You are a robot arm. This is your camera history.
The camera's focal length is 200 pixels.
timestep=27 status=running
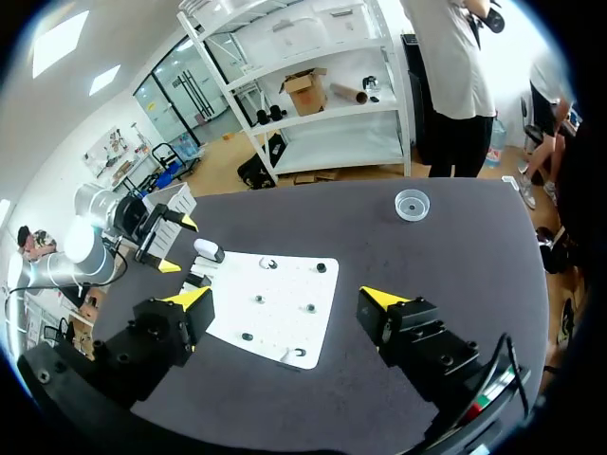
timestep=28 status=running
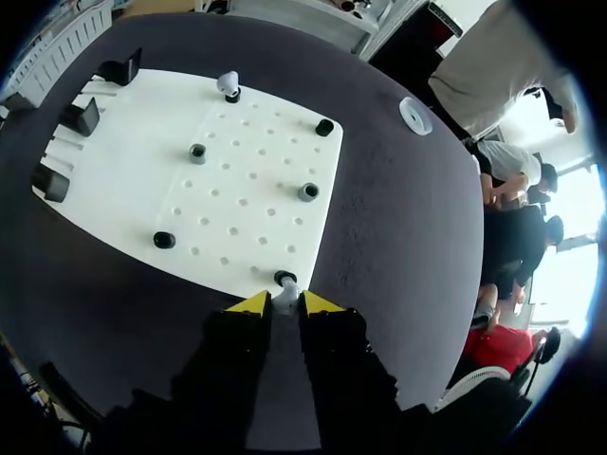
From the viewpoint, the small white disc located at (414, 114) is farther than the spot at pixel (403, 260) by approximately 52 millimetres.
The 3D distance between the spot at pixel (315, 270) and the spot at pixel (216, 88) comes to 172 millimetres.
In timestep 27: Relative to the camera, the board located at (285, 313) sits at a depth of 259 millimetres.
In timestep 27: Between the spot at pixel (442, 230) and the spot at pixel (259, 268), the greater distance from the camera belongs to the spot at pixel (259, 268).
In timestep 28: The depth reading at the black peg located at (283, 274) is 128 millimetres.
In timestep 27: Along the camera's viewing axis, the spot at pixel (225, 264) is 359 millimetres out.
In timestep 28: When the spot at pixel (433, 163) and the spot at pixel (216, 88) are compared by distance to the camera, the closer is the spot at pixel (216, 88).
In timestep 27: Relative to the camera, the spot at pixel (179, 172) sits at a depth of 2980 millimetres.
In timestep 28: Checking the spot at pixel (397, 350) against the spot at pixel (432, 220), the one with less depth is the spot at pixel (397, 350).
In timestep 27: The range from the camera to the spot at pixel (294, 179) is 1713 millimetres.
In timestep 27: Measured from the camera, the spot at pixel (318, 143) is 1740 millimetres away.
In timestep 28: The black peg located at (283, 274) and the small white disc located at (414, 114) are 288 millimetres apart.
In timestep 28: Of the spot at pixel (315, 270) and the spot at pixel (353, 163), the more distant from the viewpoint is the spot at pixel (353, 163).
